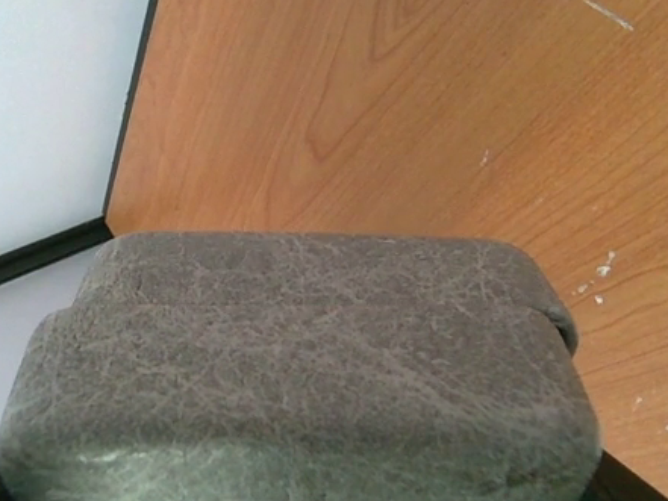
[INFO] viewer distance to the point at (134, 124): 0.60 m.
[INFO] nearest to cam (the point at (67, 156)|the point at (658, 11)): The point at (658, 11).
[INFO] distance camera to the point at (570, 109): 0.27 m.
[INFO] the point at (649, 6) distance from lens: 0.24 m.
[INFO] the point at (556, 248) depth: 0.31 m.
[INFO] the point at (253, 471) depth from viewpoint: 0.06 m.
